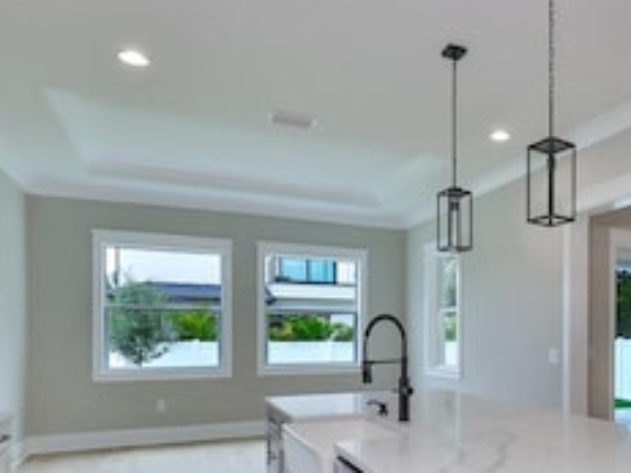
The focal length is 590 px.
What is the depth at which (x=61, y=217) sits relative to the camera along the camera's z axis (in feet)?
24.0

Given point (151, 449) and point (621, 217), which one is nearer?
point (621, 217)

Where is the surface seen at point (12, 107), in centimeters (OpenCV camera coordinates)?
(-186, -76, 503)

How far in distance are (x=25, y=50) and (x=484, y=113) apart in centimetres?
271

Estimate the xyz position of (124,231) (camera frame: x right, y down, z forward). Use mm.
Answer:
(-1825, 70, 7365)

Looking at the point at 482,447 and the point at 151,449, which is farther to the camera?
the point at 151,449

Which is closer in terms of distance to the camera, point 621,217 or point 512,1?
point 512,1

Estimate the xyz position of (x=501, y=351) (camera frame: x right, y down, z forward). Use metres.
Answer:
(1.81, 1.10, 5.32)

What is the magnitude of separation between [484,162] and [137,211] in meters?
3.94

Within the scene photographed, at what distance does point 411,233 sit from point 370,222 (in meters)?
0.55

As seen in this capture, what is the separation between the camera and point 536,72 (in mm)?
3617

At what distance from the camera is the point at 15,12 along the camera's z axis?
3.66 meters

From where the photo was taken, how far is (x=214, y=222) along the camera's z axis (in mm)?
7582

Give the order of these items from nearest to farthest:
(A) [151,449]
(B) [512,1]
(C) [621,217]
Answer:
(B) [512,1] → (C) [621,217] → (A) [151,449]

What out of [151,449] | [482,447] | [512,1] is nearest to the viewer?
[482,447]

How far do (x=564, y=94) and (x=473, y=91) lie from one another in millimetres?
595

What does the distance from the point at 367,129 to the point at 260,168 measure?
2061 mm

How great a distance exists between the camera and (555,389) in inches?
176

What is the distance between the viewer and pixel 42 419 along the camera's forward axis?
22.5 feet

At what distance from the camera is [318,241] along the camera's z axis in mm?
7757

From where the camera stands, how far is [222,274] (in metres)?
7.54

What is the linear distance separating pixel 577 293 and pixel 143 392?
16.1ft

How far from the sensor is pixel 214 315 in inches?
295
